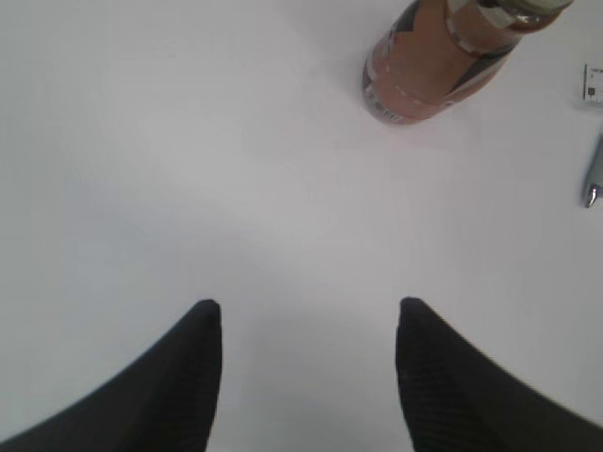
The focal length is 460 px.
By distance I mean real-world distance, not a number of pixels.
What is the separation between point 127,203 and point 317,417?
0.576 feet

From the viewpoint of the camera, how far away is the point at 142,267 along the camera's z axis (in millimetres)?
277

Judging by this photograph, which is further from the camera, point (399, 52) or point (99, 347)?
point (99, 347)

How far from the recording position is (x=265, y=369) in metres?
0.287

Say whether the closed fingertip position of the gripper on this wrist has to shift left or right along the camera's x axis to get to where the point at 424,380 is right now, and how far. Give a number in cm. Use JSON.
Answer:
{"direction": "right", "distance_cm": 2.3}

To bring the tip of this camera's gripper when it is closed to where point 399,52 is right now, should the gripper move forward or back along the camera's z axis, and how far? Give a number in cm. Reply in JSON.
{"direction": "forward", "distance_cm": 11.2}

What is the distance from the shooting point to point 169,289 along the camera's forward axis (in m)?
0.279

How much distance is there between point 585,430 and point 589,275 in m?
0.306

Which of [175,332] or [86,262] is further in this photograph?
[86,262]

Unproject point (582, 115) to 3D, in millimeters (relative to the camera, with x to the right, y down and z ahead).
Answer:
(196, -67, 326)

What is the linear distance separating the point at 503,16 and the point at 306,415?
9.55 inches

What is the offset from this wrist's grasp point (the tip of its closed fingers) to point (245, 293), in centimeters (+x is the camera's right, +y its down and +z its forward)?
(-3.7, 1.9, 16.6)

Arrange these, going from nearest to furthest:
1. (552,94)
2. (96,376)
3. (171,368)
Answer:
(171,368)
(96,376)
(552,94)

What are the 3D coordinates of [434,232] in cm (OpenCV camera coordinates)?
(8.8, 1.4, 30.7)

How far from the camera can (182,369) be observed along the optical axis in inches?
3.40

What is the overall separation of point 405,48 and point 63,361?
253 millimetres

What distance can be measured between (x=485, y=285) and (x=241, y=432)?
18.3 cm

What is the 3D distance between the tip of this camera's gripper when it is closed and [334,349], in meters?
0.184

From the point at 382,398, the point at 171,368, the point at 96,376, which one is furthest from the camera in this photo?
the point at 382,398

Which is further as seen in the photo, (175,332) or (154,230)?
(154,230)

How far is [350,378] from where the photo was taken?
29.6 cm

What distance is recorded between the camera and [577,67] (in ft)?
1.070

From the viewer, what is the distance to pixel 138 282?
276mm

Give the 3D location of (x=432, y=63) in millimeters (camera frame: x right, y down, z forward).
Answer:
(61, -69, 216)

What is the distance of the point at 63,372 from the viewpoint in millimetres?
268

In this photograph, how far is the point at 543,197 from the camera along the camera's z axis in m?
0.321

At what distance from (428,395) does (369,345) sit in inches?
8.23
